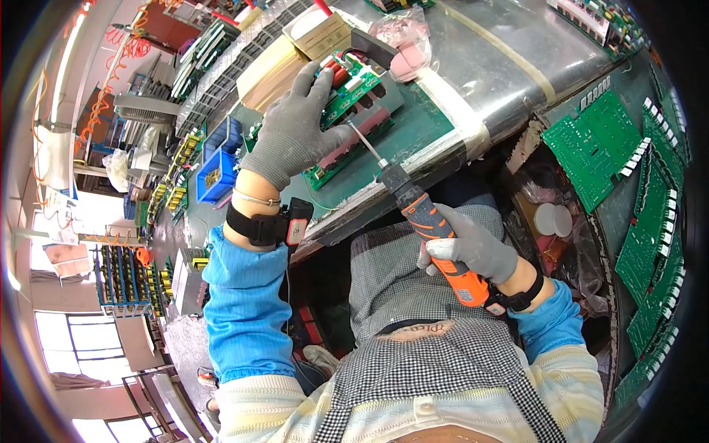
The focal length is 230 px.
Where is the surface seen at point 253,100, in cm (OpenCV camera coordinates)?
(-22.4, -26.8, 42.8)

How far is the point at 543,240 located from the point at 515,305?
0.433m

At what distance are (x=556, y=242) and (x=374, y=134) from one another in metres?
0.630

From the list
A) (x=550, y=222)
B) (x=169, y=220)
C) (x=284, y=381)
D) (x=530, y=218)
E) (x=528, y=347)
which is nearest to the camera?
(x=284, y=381)

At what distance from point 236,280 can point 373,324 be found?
0.296 meters

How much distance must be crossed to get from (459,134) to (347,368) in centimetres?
34.8

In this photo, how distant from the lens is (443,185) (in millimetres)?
550

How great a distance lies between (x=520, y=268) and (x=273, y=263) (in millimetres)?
311

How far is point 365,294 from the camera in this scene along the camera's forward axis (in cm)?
50.5

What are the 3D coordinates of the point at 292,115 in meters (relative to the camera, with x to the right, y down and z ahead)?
(-0.068, -0.116, 0.231)

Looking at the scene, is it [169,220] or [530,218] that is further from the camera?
[169,220]

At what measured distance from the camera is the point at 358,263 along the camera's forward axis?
0.534 meters

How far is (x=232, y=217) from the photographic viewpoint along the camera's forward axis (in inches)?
9.14

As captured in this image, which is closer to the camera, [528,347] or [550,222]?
[528,347]

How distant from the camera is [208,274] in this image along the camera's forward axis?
0.735ft

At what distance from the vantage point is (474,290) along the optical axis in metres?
0.262

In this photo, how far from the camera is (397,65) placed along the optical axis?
33.5cm

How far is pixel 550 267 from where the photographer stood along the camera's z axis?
0.497 m

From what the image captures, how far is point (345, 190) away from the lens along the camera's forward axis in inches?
14.55

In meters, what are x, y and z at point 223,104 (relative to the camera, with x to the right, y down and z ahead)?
(-0.449, -0.396, 0.626)

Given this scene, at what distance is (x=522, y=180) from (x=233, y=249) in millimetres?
734

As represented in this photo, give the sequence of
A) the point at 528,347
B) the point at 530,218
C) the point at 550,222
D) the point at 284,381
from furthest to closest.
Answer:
the point at 530,218
the point at 550,222
the point at 528,347
the point at 284,381
